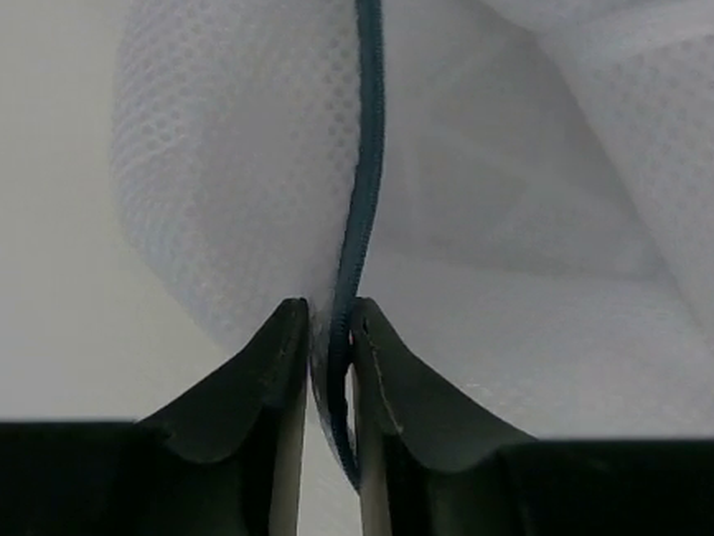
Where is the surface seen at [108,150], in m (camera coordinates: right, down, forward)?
(-0.090, -0.042, 0.225)

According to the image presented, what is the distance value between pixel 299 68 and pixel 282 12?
0.016 meters

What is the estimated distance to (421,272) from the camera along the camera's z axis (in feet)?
0.677

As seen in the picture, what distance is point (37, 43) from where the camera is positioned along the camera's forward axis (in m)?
0.218

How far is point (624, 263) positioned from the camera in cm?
18.6

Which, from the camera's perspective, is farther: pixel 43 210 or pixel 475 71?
pixel 43 210

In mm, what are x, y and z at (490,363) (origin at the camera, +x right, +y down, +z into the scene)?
(43, 30, 211)

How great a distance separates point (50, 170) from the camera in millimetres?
236

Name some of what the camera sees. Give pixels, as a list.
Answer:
- mesh bag [528, 165]

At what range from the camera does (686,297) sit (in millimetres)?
182

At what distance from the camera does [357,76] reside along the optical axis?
0.577 ft

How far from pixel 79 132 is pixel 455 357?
0.154 metres

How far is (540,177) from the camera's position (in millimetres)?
184

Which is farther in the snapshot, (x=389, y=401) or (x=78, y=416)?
(x=78, y=416)

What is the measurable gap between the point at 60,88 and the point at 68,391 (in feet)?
0.434

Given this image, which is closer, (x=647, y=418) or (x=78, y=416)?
(x=647, y=418)

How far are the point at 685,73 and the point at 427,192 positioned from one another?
74 millimetres

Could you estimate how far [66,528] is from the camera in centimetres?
3.1
